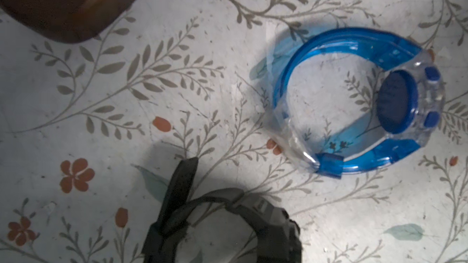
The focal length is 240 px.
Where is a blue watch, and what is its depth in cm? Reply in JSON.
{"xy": [410, 98], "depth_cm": 10.8}
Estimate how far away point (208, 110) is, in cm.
12.4
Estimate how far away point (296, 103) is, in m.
0.131
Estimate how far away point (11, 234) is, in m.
0.114
